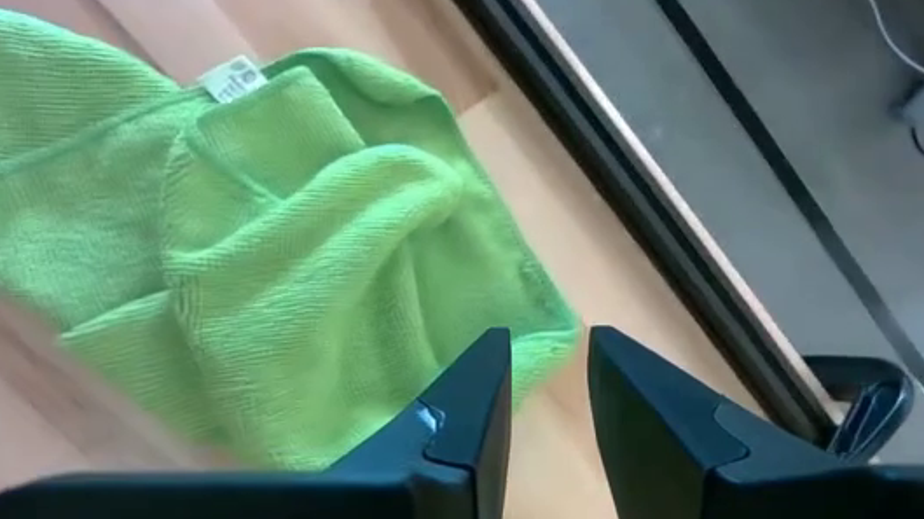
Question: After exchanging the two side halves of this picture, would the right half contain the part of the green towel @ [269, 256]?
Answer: yes

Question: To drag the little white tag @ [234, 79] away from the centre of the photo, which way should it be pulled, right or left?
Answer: left

